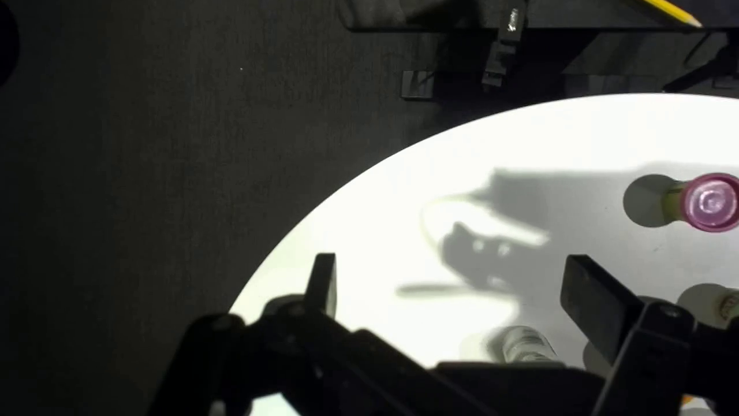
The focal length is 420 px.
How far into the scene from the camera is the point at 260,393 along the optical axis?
0.377 ft

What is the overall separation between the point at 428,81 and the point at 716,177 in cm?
91.3

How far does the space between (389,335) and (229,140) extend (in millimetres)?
1044

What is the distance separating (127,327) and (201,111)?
788 millimetres

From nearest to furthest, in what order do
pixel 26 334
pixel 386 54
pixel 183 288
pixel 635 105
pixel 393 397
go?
pixel 393 397
pixel 635 105
pixel 386 54
pixel 183 288
pixel 26 334

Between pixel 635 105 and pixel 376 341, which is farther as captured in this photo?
pixel 635 105

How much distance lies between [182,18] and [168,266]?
2.616 ft

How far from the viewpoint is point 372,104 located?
1242 millimetres

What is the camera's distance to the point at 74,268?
58.27 inches

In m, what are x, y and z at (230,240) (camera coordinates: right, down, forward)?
(-0.454, 0.094, 1.363)

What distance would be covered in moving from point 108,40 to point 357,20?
133.1cm

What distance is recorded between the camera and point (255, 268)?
135.3 centimetres

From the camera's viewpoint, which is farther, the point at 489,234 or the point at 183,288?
the point at 183,288

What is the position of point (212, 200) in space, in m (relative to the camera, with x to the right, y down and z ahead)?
(-0.510, -0.034, 1.362)

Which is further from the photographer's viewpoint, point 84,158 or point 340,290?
point 84,158

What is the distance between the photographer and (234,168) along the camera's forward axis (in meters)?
1.340

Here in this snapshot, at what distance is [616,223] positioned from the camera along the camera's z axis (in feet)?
1.387

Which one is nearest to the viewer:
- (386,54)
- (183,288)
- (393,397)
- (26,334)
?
(393,397)

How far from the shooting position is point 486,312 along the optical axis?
452 millimetres

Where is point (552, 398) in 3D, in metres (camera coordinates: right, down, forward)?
(0.037, 0.038, 0.086)

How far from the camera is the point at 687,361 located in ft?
0.291

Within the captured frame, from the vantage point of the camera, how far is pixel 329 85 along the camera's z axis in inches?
49.73

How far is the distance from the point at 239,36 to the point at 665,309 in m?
1.402
